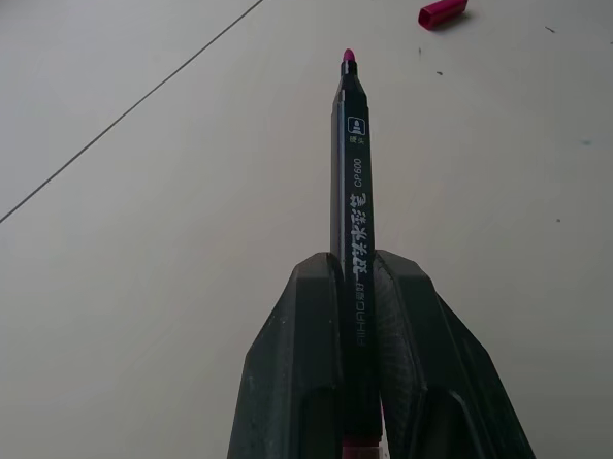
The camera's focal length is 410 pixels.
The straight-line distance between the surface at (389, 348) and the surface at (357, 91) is 7 centimeters.
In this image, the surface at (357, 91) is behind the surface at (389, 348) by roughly 4 centimeters.
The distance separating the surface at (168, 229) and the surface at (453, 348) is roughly 13 centimeters.
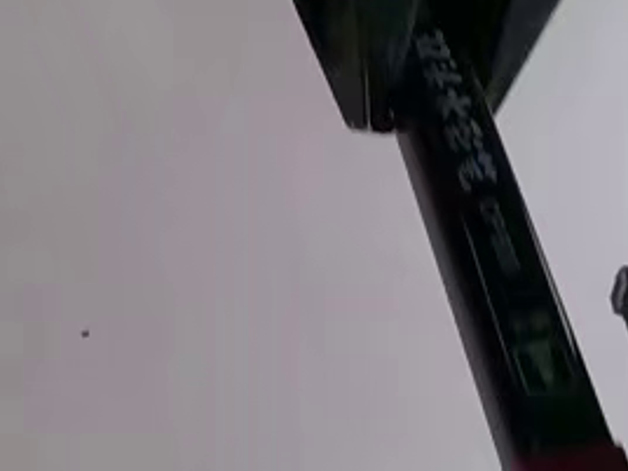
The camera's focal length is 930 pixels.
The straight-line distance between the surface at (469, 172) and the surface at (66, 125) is 10 centimeters.
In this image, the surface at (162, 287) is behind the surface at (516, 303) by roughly 8 centimeters.
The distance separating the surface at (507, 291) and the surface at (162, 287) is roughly 10 centimeters.
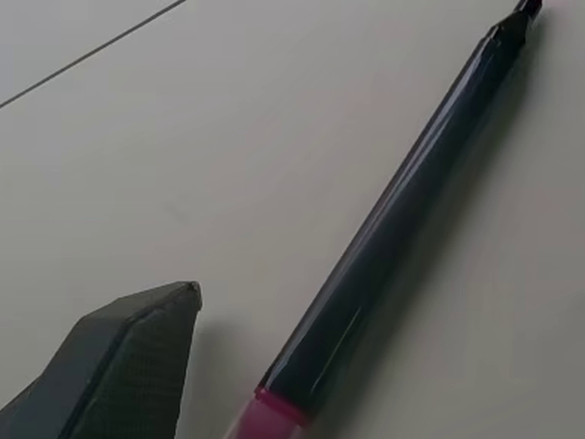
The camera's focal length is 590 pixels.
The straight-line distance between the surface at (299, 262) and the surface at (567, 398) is 5 centimeters.
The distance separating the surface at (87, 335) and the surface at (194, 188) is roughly 5 centimeters.
